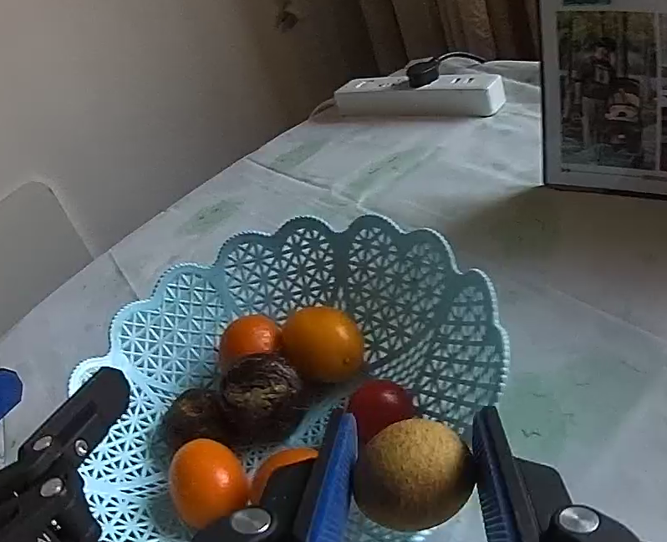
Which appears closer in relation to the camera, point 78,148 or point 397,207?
point 397,207

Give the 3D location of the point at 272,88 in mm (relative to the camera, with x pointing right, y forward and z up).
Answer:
(-110, 839, 311)

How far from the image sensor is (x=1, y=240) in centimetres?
65.4

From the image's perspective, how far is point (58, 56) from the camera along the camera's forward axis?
62.7cm

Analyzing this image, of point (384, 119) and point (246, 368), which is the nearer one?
point (246, 368)

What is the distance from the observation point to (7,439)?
312 mm

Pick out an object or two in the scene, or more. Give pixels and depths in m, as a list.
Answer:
- round tan fruit (415, 474): 0.104 m
- basket (286, 260): 0.294 m

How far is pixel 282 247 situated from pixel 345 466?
197 mm

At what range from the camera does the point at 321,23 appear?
83.6cm

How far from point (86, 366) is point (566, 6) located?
362 mm

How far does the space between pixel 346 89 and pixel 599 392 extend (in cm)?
45.2

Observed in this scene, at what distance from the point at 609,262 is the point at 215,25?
2.336 ft

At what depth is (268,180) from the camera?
1.584 feet

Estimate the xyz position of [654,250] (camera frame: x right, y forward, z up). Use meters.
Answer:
(0.186, 0.259, 0.014)

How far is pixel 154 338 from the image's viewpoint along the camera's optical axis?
0.28 metres

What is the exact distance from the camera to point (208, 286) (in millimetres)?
295

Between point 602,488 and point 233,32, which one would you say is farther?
point 233,32

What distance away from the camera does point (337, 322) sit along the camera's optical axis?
246 mm
